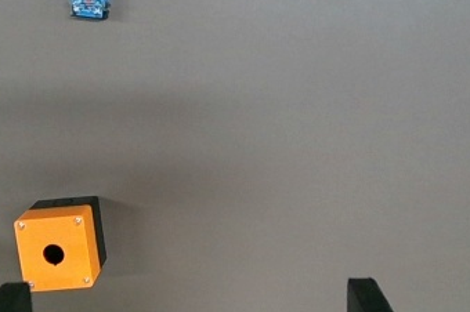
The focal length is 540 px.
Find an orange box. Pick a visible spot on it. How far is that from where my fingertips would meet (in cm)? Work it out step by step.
Where the fingertips would meet: pixel (190, 289), depth ≈ 16.4 cm
Orange box: pixel (61, 245), depth ≈ 54.0 cm
Forward = object depth − fingertip depth = 54.0 − 16.4 = 37.6 cm
Right of the fingertips ≈ -15.5 cm
Down from the fingertips ≈ 9.3 cm
Straight-line distance = √(forward² + right² + down²) = √(37.6² + (-15.5)² + 9.3²) = 41.7 cm
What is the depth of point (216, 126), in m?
0.584
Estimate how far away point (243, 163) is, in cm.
59.0
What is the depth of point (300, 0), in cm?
56.2
